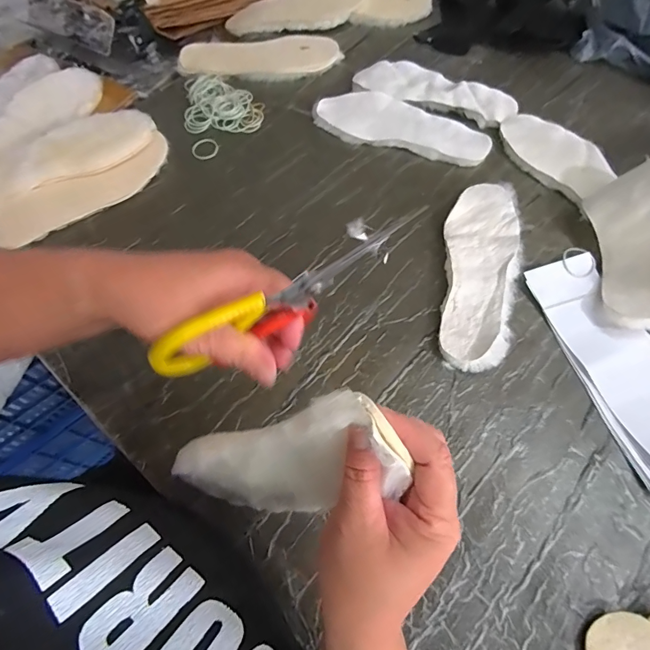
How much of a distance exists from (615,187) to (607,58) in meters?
0.323

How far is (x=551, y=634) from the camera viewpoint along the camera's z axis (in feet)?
1.154

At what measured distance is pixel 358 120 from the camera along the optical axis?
0.648 m

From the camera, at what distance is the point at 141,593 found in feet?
0.783

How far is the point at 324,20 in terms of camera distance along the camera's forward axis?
760 millimetres

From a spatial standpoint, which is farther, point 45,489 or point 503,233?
point 503,233

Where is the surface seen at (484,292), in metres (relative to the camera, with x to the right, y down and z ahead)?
(0.192, -0.040, 0.500)

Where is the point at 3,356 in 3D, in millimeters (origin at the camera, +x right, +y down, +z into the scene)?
(-237, 23, 306)

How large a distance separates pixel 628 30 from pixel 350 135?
0.483 meters

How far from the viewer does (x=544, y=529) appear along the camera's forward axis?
0.391 metres

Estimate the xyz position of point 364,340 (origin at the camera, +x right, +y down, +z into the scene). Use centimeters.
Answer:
(4.8, 1.8, 49.6)

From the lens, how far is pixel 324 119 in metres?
0.658

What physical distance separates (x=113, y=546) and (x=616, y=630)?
1.300ft

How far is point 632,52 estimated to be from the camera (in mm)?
651

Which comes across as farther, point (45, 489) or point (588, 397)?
point (588, 397)

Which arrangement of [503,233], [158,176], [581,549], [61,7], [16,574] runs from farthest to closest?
[61,7]
[158,176]
[503,233]
[581,549]
[16,574]

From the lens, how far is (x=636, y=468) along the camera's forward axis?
1.353 ft

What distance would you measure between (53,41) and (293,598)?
41.46 inches

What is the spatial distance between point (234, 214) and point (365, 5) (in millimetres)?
509

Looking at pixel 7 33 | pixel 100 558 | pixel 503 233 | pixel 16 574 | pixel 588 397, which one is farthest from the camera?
pixel 7 33

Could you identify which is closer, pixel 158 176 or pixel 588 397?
pixel 588 397

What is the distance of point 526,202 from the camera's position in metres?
0.580

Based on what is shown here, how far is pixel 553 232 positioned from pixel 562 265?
67mm
